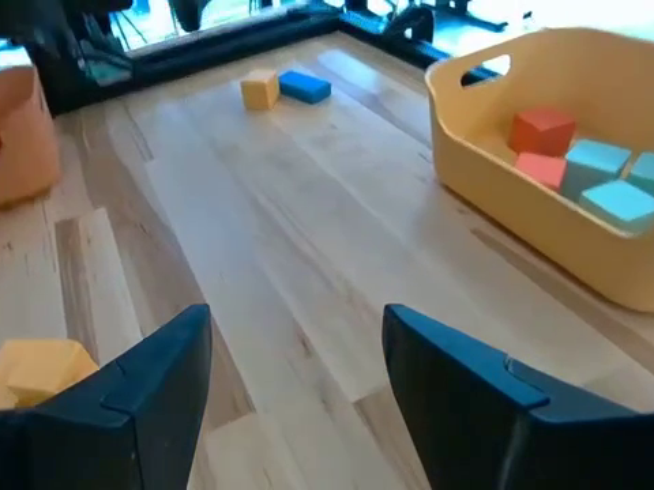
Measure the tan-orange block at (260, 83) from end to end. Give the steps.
Physical size ≈ 4.1 cm
Endpoints: (260, 70), (260, 109)
Size in pixels = 109 − 70 = 39 px
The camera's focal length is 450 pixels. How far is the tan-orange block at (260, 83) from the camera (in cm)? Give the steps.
Depth = focal length × physical size ÷ size in pixels = 450 × 4.1 ÷ 39 = 47.3 cm
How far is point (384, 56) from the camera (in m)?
0.532
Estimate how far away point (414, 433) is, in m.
0.089
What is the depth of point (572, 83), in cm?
33.3
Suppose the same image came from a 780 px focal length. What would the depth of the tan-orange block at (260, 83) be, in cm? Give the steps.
Depth = focal length × physical size ÷ size in pixels = 780 × 4.1 ÷ 39 = 82.0 cm
